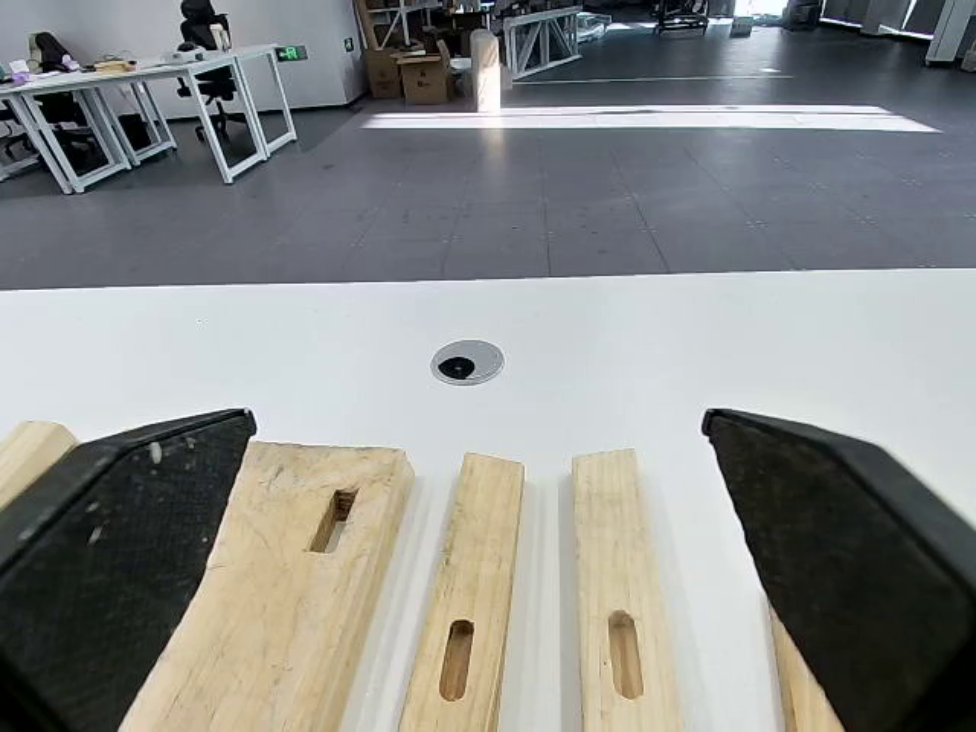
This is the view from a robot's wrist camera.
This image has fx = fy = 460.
grip width for the round metal grommet seen at 465,362 ... 6 centimetres
